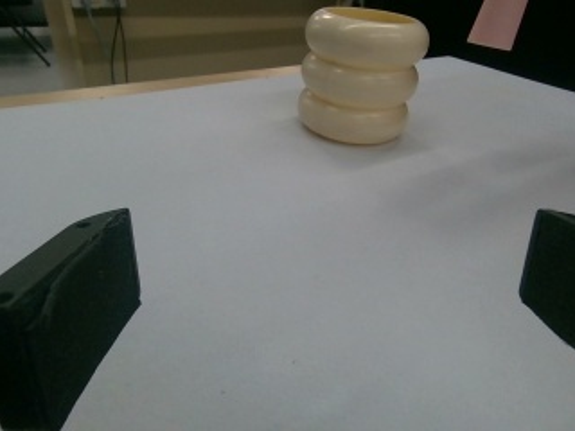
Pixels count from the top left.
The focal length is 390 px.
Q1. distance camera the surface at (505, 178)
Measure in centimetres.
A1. The depth is 31.0 cm.

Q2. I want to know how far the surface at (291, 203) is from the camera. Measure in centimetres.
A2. 25.6 cm, roughly.

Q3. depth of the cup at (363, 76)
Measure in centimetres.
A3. About 30.7 cm.

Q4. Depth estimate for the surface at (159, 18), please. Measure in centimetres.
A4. Somewhere near 140.6 cm.

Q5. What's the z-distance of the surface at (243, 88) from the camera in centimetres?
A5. Approximately 44.1 cm.

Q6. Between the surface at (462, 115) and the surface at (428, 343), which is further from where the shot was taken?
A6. The surface at (462, 115), by depth.

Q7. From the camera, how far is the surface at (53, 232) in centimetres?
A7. The depth is 21.3 cm.

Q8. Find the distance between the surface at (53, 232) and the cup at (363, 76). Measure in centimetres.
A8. About 24.3 cm apart.

